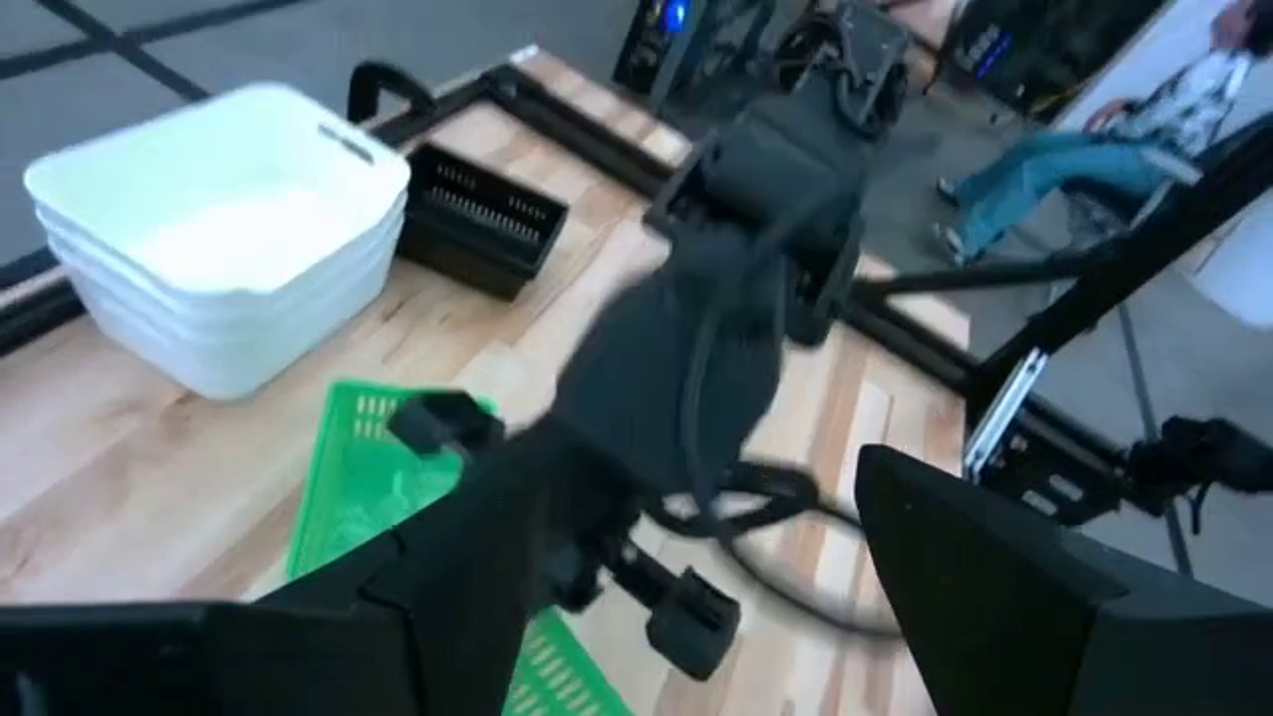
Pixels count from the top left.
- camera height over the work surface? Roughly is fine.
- 451 mm
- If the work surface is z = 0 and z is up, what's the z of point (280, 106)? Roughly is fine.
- 113 mm
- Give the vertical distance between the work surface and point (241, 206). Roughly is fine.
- 46 mm
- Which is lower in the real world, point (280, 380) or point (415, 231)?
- point (280, 380)
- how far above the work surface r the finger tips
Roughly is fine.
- 366 mm
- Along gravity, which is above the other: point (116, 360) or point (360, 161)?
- point (360, 161)
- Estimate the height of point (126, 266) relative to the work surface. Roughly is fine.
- 110 mm
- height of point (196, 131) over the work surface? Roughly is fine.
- 111 mm
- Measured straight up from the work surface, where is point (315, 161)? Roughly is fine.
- 78 mm
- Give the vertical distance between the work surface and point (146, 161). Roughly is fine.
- 106 mm
